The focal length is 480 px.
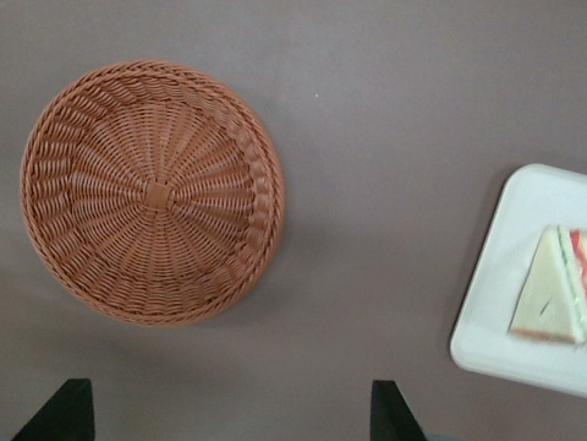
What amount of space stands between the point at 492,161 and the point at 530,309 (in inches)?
7.65

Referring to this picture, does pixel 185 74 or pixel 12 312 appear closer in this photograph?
pixel 185 74

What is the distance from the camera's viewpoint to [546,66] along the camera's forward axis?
552 mm

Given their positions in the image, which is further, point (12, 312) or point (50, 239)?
point (12, 312)

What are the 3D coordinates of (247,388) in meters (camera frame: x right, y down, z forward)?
(-0.061, 0.223, 0.620)

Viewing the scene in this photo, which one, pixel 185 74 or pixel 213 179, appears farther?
pixel 213 179

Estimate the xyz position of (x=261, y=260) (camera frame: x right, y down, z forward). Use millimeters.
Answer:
(-37, 45, 530)

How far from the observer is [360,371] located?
61.9 centimetres

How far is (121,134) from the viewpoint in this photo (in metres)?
0.541

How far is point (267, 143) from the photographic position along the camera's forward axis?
503 mm

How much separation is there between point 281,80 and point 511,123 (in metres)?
0.271

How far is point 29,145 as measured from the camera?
501 millimetres

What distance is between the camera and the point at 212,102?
0.512 meters

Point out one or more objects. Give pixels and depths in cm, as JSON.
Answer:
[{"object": "sandwich", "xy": [561, 289], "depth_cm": 59.8}, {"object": "reddish-brown wicker basket", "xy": [152, 192], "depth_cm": 55.3}]

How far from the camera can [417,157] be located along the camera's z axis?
568 mm

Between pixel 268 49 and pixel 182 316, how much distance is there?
32.0cm

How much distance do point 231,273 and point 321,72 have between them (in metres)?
0.252

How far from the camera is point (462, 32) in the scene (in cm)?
54.3
